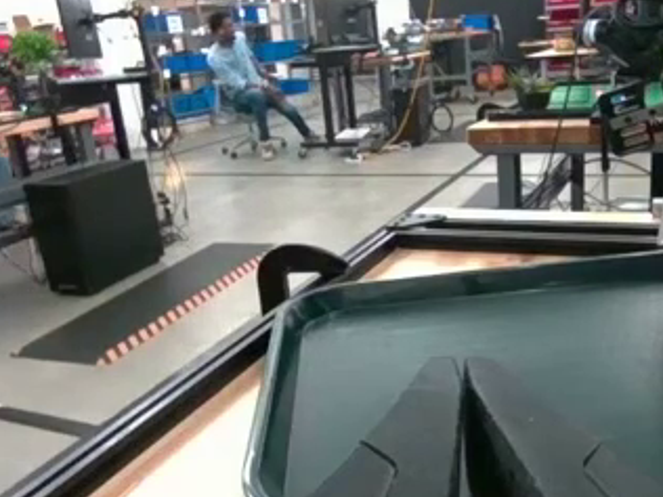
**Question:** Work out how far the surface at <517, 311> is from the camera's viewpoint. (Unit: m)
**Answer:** 0.61m

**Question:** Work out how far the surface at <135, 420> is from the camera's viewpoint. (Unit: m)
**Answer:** 0.48m

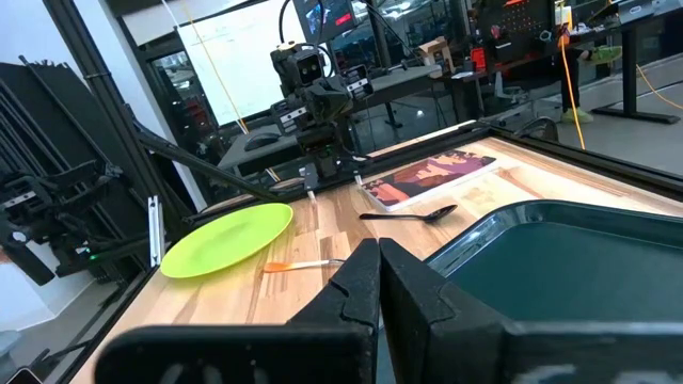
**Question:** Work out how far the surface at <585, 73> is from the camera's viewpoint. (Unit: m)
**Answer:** 3.54m

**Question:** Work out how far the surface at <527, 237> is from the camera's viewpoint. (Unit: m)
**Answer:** 0.40m

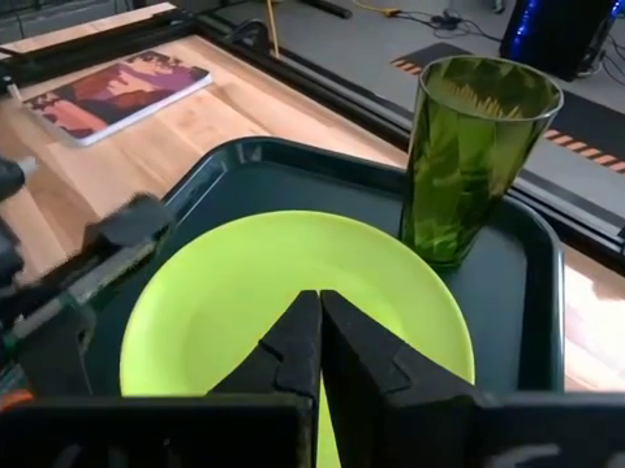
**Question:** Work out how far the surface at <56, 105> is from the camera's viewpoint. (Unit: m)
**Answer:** 0.55m

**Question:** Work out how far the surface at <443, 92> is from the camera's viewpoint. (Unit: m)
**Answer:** 0.31m

